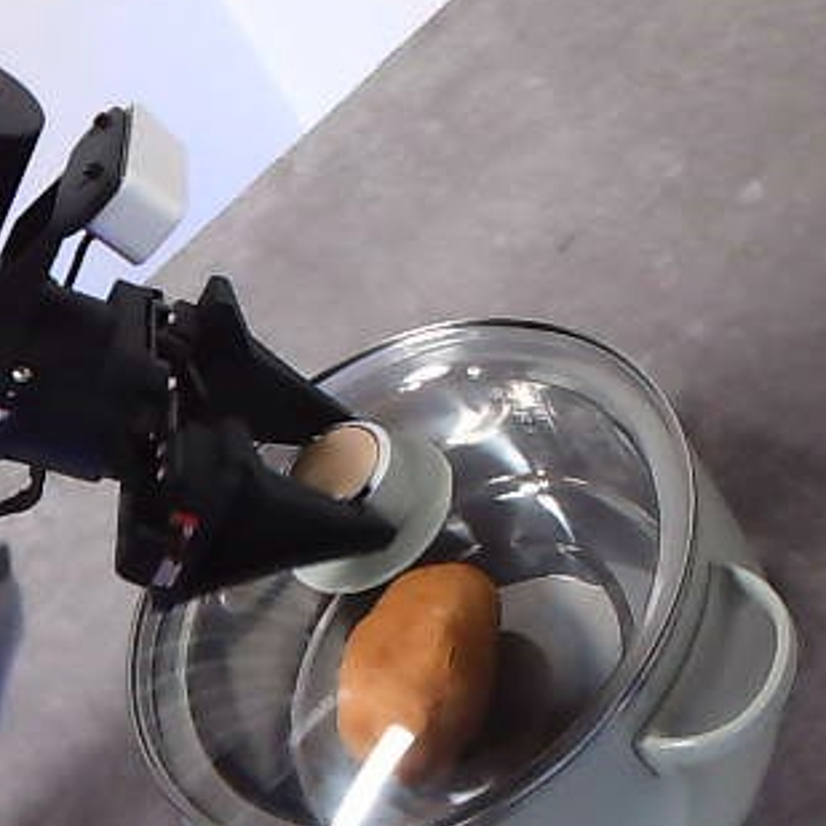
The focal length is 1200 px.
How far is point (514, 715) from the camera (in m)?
0.518
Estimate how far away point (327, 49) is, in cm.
152.4
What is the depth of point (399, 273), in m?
0.831
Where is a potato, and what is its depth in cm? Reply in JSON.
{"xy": [421, 653], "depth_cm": 47.5}
